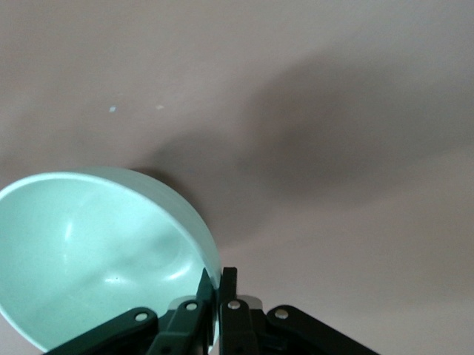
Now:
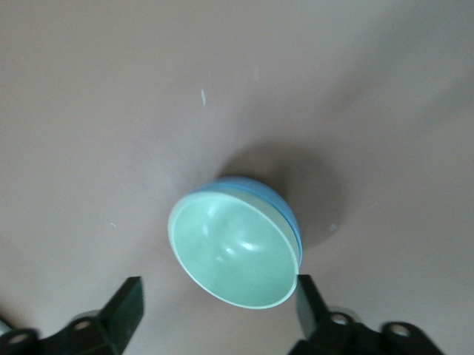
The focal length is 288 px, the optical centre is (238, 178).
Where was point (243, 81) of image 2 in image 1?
[146, 107]
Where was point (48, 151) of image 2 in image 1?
out of view
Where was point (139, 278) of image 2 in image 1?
on the gripper
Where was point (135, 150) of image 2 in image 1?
[43, 131]
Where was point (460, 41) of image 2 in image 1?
[315, 140]
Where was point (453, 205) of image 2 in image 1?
[293, 260]
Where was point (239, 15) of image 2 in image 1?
[150, 50]
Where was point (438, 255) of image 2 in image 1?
[277, 293]
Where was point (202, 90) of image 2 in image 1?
[110, 101]
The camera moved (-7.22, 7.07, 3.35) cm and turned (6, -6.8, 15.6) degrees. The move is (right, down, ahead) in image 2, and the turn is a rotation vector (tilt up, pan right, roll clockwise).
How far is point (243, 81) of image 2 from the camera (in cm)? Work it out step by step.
Same point in image 1: (146, 107)
Lens distortion: small
With the camera's turn undone = (146, 107) rotated by (-6, 6.8, -15.6) degrees = (172, 161)
Parallax in y = 161 - 81 = 80 px
Pixels from centre = 161 - 178 = -17 px
Depth = (focal length · move down - pixels from centre · move ahead) / parallax = (288 · 7.07 - (-17) · 3.35) / 80 = (2036.16 - (-56.95)) / 80 = 2093.11 / 80 = 26.2 cm
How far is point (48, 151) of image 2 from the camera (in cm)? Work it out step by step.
Same point in image 1: out of view, so can't triangulate
Depth ≈ 36.6 cm
